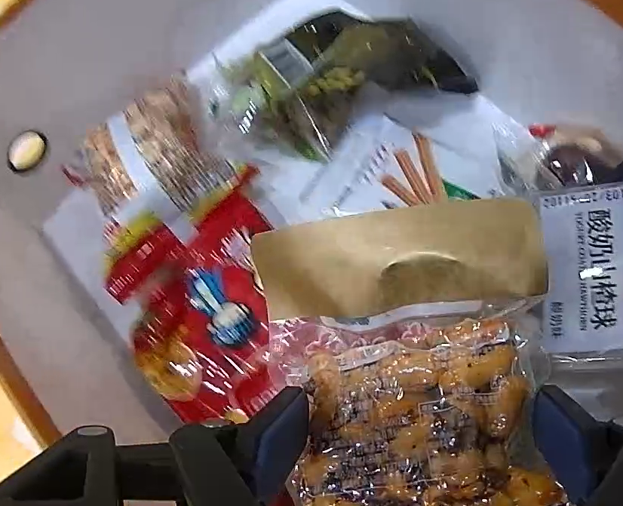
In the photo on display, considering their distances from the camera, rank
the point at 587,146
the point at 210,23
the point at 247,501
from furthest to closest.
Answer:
1. the point at 210,23
2. the point at 587,146
3. the point at 247,501

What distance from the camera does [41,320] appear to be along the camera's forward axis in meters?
0.17

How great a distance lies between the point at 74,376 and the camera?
6.41 inches

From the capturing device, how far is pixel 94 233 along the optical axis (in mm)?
259

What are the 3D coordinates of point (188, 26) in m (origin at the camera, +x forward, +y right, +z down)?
(0.256, -0.064, -0.109)

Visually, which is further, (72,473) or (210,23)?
(210,23)

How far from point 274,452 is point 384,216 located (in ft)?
0.25

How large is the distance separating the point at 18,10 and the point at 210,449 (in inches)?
7.07

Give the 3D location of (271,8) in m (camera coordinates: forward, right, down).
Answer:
(0.284, -0.026, -0.131)

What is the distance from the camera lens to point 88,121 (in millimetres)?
249

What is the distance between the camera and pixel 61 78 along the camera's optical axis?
220mm

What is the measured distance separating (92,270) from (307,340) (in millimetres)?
137

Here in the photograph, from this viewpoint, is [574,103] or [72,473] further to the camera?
[574,103]

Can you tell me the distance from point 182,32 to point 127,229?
0.10 metres

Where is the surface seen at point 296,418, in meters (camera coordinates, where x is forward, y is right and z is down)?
(0.133, -0.005, 0.040)

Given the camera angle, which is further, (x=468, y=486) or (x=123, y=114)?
(x=123, y=114)

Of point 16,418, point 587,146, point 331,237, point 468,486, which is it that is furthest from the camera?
point 16,418

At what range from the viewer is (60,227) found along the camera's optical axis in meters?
0.27

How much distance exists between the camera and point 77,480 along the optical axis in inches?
3.43

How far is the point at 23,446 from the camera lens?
23.3cm

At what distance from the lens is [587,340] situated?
0.535 feet

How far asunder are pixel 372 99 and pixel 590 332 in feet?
0.43

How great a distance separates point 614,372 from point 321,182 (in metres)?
0.14
